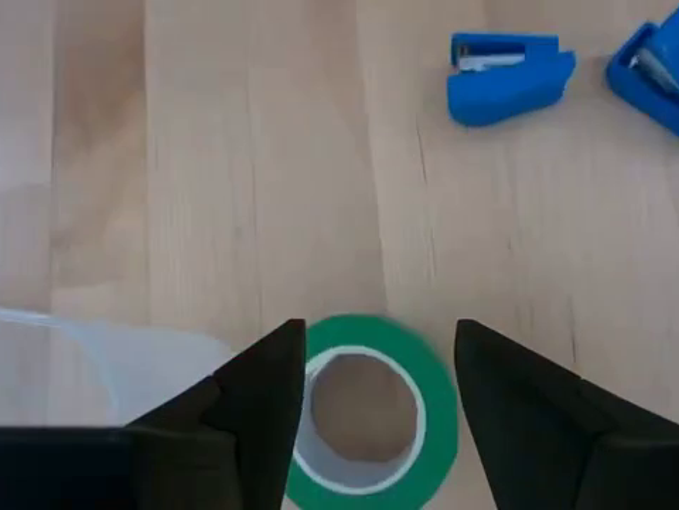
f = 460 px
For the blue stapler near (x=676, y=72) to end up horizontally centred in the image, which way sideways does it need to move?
left
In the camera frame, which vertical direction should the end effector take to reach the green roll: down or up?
down
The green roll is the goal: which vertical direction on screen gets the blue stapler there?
down
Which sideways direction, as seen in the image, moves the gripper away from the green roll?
right
